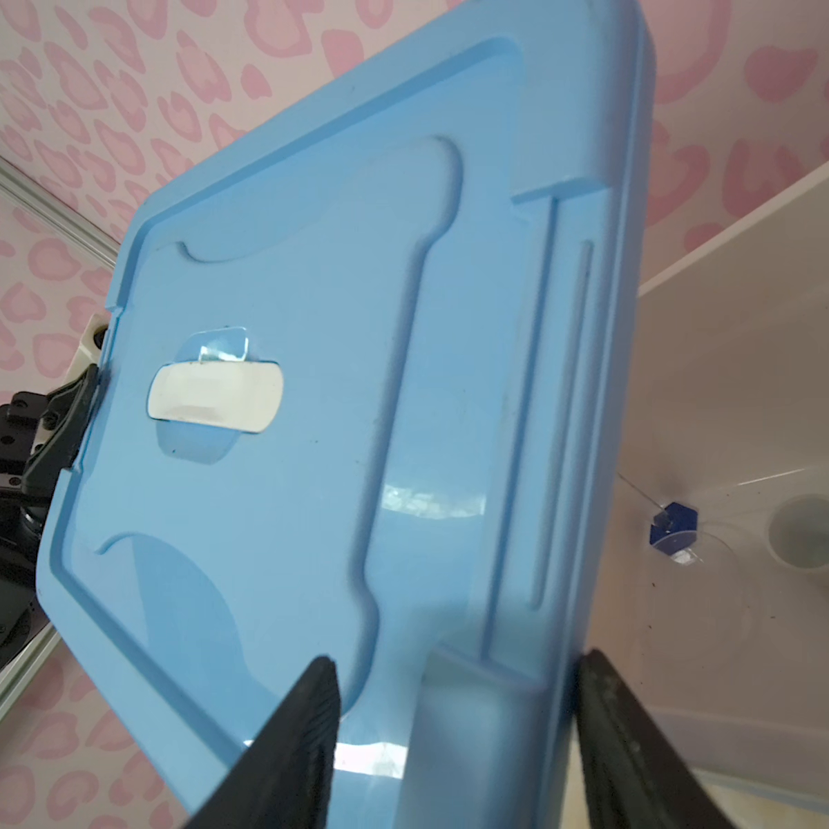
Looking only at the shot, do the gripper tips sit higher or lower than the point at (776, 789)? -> higher
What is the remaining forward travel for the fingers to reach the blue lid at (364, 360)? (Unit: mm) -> 66 mm
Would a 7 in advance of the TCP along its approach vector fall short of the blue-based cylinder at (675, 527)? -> yes
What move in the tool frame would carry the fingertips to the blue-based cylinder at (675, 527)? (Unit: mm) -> 186 mm to the right, 157 mm down, 233 mm forward
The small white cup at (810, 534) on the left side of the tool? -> no
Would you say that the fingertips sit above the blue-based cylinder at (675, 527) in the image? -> no
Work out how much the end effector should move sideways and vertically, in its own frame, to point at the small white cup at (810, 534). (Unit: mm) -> 211 mm to the right, 91 mm down
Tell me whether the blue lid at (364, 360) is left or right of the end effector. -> left
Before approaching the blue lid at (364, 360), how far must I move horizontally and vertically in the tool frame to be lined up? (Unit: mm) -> 23 mm to the left, 40 mm up
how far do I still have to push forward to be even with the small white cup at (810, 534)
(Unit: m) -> 0.147 m
